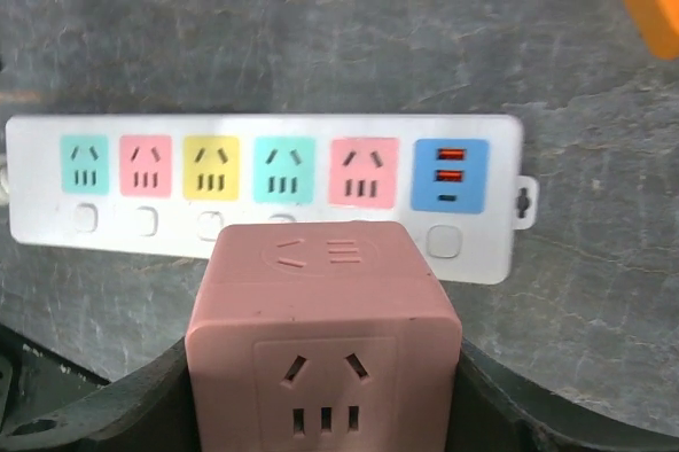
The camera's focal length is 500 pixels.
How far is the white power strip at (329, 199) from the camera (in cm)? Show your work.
True span ≈ 30.8 cm
Edge pixels: (10, 199), (537, 199)
Span in the image = 537 − 10 = 527 px
Distance = focal length × true span ÷ span in the image = 500 × 30.8 ÷ 527 = 29.2 cm
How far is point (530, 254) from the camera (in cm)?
25.6
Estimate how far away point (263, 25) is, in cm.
28.0
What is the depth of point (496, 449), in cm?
8.8
